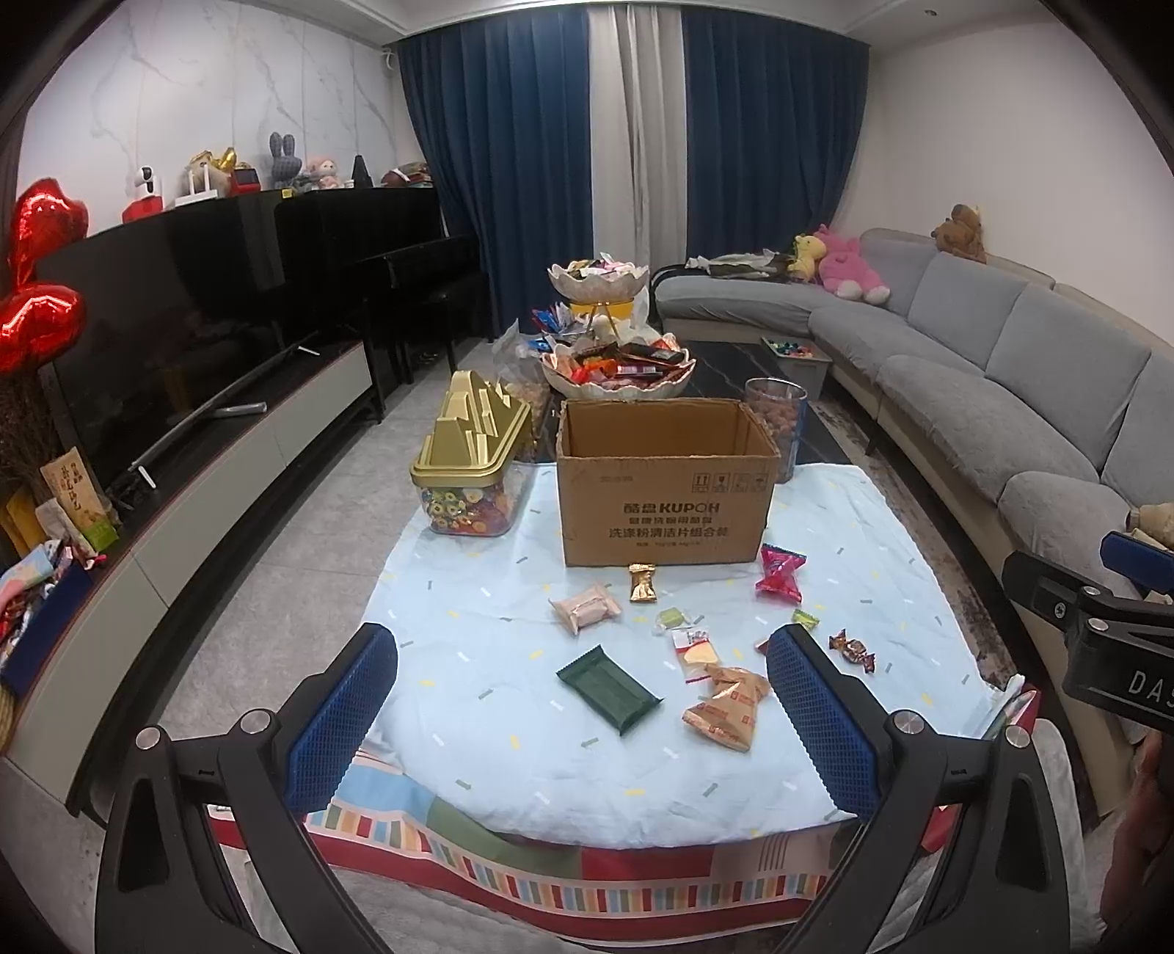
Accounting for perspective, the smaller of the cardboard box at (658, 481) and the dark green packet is the dark green packet.
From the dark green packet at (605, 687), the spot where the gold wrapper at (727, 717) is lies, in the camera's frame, 10.2 cm right, 1.1 cm down and 5.6 cm back.
